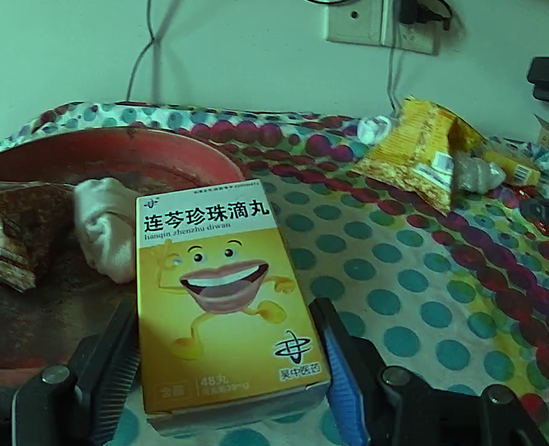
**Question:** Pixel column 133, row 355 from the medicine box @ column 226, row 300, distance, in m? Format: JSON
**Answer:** {"result_m": 0.032}

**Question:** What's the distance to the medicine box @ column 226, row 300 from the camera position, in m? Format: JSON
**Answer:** {"result_m": 0.108}

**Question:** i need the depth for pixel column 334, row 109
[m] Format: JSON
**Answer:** {"result_m": 0.559}

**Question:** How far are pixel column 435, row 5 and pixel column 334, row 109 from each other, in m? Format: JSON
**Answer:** {"result_m": 0.237}

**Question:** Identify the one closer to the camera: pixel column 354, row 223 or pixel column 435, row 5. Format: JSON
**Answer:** {"result": "pixel column 354, row 223"}

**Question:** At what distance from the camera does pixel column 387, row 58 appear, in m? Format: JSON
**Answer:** {"result_m": 0.510}

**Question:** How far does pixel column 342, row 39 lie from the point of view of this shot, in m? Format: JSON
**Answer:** {"result_m": 0.491}

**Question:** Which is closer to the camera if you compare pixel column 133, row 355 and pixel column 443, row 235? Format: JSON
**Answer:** {"result": "pixel column 133, row 355"}

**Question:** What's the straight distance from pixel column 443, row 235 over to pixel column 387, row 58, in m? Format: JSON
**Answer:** {"result_m": 0.325}

